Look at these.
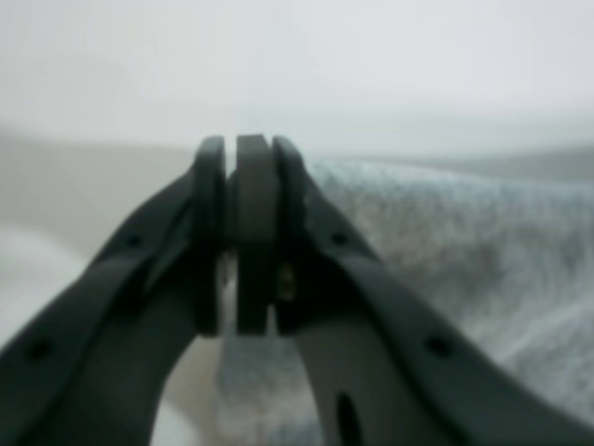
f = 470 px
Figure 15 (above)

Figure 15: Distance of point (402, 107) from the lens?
19.7 centimetres
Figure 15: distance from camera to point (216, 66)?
19.4 centimetres
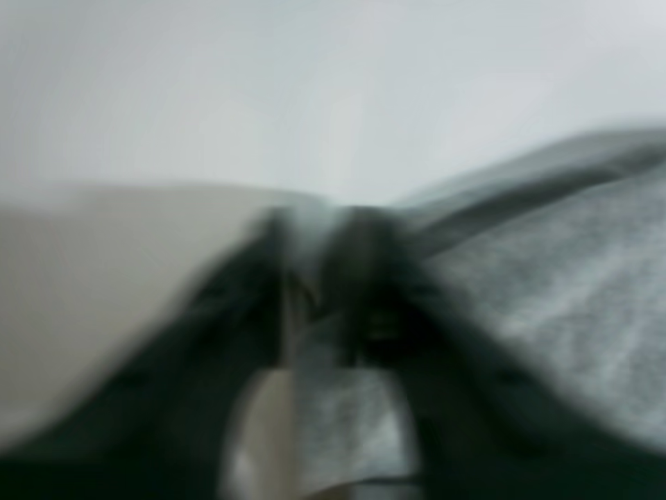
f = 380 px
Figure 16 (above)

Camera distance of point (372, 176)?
13.2 centimetres
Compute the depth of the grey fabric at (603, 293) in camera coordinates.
12.7 centimetres
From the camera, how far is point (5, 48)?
12.4 centimetres
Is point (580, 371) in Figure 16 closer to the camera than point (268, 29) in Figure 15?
yep
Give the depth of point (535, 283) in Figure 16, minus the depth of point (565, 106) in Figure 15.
-6.9 centimetres
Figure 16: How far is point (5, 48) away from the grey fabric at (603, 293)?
21.8 centimetres
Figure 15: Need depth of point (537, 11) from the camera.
19.6 centimetres
